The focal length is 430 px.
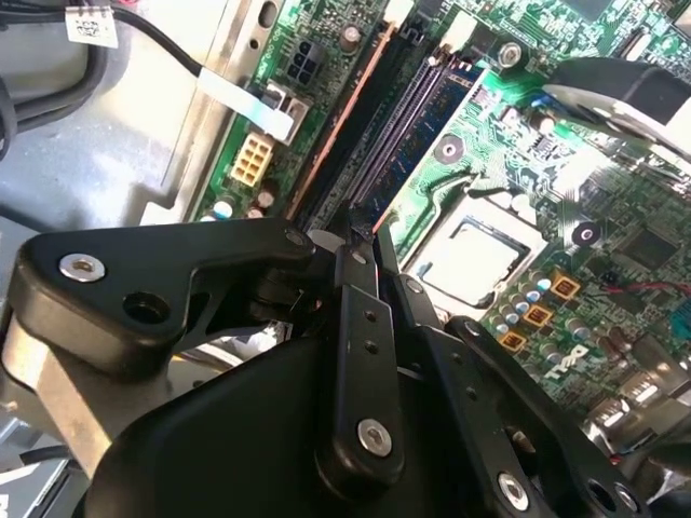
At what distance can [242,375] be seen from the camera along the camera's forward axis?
7.3cm

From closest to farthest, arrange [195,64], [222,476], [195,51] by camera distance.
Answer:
[222,476], [195,64], [195,51]

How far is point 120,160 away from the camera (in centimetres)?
19.5

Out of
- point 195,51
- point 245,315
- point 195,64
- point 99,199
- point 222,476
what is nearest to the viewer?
point 222,476

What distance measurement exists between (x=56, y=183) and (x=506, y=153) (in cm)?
20.5

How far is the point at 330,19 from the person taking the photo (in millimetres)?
151

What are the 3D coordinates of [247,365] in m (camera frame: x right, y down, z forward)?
(-0.017, 0.019, 0.076)

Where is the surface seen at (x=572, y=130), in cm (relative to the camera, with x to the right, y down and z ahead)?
(9.0, -5.1, 16.7)

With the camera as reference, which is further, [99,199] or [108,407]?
[99,199]

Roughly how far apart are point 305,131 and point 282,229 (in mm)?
68

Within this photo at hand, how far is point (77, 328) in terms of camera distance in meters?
0.064

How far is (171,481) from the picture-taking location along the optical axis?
0.170ft

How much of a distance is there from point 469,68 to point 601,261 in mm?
113

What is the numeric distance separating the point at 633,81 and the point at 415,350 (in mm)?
82

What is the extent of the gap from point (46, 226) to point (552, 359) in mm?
264

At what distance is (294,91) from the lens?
0.531 feet

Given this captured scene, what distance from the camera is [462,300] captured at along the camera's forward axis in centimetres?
20.2

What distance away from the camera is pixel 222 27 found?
167mm

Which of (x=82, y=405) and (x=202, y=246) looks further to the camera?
(x=202, y=246)

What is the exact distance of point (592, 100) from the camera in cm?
11.2

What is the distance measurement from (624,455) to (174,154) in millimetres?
245

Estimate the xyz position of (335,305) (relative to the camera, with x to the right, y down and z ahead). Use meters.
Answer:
(-0.002, 0.011, 0.098)

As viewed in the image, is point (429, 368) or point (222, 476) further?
point (429, 368)
